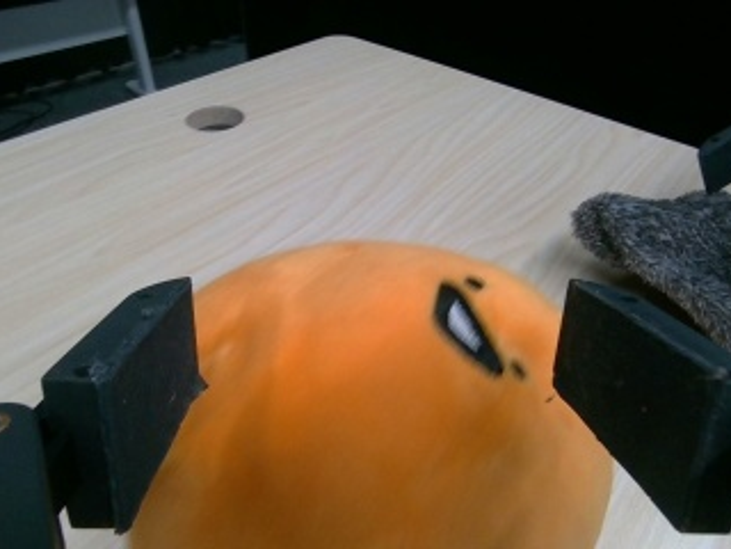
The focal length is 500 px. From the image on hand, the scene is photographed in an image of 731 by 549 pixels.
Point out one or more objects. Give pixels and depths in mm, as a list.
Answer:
- cloth (707, 264): 243 mm
- plush (364, 399): 118 mm

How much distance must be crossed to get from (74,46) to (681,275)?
86.69 inches

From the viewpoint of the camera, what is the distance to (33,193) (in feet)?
1.07

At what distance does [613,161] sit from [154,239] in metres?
0.34

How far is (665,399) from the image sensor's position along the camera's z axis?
2.97 inches

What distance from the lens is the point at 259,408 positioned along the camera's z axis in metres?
0.12

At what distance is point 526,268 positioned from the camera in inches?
11.77

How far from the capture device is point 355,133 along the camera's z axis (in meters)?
0.41

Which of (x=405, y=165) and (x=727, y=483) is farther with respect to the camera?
(x=405, y=165)

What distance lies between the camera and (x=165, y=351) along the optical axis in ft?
0.26

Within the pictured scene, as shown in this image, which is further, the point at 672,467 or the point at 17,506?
the point at 672,467

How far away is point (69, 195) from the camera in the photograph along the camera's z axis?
1.067 ft

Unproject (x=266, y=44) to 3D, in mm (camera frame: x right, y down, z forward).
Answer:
(-284, -653, 1392)

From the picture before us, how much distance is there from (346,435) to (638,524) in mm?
145

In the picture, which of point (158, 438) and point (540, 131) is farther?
point (540, 131)

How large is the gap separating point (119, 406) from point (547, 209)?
32.7 centimetres

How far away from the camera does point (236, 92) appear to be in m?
0.46

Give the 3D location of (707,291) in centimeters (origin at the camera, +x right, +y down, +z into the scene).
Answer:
(15.6, 0.8, 23.6)
